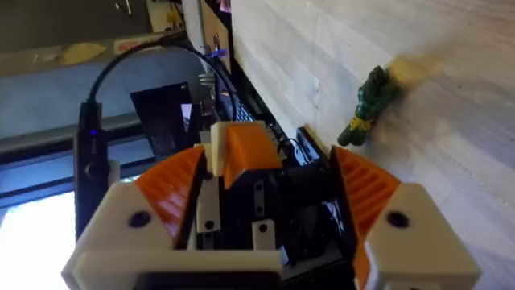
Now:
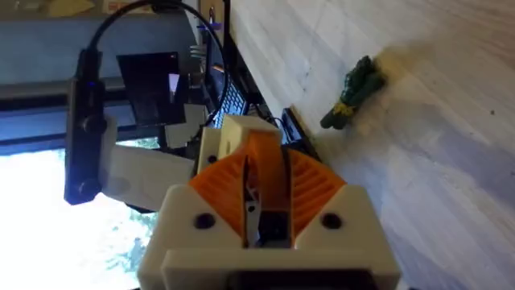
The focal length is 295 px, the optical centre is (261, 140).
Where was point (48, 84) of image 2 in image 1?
[69, 127]
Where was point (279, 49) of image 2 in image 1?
[285, 69]
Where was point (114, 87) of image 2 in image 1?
[131, 123]
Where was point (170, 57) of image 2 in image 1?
[181, 88]
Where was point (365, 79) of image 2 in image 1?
[380, 91]
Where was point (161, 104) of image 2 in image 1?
[176, 134]
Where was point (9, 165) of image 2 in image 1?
[38, 210]
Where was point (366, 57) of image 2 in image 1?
[378, 68]
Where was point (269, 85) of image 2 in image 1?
[280, 106]
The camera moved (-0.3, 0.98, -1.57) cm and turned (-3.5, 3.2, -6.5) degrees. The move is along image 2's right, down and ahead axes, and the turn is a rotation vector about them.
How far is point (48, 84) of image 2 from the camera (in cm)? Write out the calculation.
Match in image 1: (69, 127)
Lens distortion: small
With the camera's turn undone = (69, 127) rotated by (3.5, -3.2, 6.5) degrees = (47, 84)
Parallax in x = 47 - 48 = -1 px, too small to triangulate
Estimated depth ≈ 262.7 cm
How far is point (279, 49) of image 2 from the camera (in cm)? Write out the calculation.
Match in image 1: (285, 69)
Lens distortion: small
With the camera's turn undone = (285, 69) rotated by (3.5, -3.2, 6.5) degrees = (278, 52)
Parallax in y = 52 - 49 = 3 px, too small to triangulate
Estimated depth ≈ 53.1 cm
